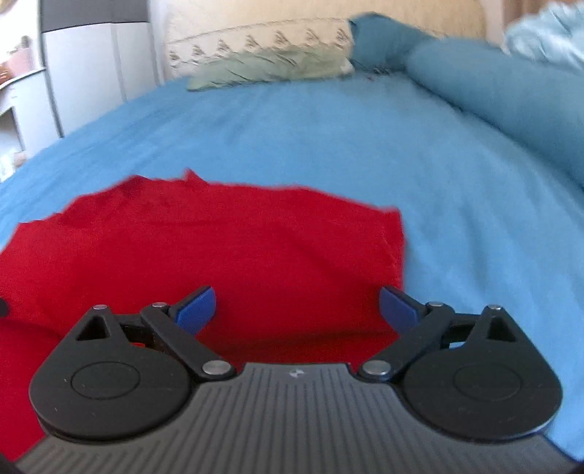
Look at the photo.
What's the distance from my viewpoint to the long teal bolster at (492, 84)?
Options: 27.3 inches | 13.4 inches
13.4 inches

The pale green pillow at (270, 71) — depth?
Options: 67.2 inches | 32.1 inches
32.1 inches

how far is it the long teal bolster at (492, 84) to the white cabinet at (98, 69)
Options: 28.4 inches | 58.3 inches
58.3 inches

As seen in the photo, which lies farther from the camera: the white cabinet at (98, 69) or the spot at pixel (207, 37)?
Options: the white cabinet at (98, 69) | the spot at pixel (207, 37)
the spot at pixel (207, 37)

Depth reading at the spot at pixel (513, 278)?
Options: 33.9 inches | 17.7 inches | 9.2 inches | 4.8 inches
4.8 inches

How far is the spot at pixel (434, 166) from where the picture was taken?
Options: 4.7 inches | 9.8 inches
9.8 inches

